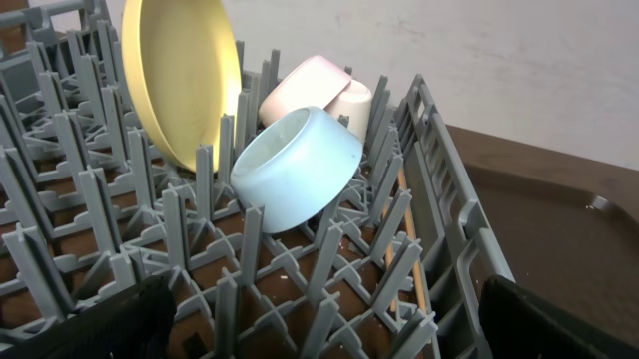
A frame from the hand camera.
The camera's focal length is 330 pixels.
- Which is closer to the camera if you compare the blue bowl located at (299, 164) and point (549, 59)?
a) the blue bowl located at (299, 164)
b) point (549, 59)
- a)
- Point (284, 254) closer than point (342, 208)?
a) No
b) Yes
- b)
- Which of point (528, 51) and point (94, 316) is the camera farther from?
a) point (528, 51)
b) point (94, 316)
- a)
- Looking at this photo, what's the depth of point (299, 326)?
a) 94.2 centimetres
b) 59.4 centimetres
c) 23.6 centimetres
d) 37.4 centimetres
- c)
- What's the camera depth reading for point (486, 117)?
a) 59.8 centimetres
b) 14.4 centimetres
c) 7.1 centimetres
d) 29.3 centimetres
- a)
